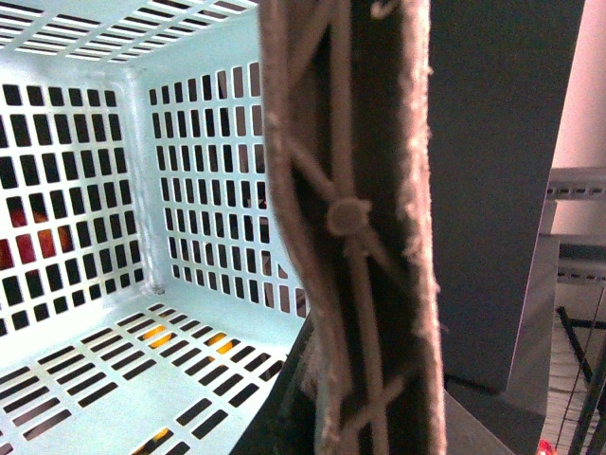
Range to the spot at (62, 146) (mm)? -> 280 mm
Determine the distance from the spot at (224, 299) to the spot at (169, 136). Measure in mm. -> 148 mm
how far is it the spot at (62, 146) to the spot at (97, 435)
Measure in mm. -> 202 mm
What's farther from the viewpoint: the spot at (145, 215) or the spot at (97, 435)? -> the spot at (145, 215)
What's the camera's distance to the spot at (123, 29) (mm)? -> 230 mm
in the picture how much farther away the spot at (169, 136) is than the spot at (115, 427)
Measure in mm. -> 86 mm
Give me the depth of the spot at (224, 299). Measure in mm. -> 334 mm
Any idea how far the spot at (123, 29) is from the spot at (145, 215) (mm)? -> 161 mm
